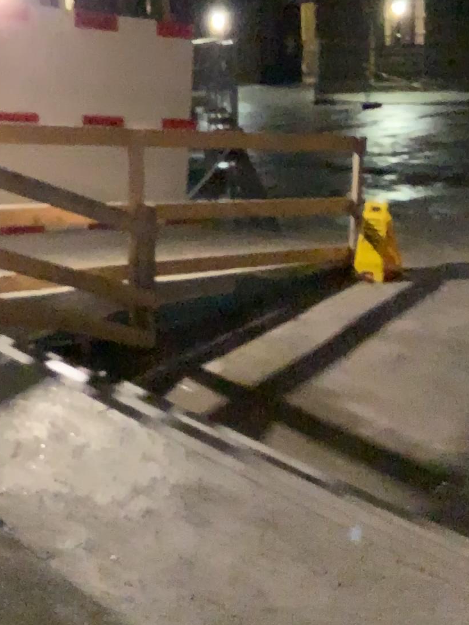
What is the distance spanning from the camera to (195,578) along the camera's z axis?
2.33m

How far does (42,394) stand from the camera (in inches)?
140

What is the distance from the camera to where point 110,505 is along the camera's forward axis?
106 inches

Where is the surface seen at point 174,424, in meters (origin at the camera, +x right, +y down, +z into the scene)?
(-0.22, 0.41, 3.36)

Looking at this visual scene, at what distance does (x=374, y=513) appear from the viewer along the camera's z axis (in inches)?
111

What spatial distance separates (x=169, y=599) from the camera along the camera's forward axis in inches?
88.4

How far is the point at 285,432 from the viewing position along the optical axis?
191 inches

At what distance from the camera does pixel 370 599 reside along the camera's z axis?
2.23 metres

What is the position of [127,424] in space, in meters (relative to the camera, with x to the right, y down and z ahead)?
(-0.38, 0.40, 3.26)

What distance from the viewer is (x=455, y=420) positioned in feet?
16.7

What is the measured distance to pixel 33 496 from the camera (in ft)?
9.03
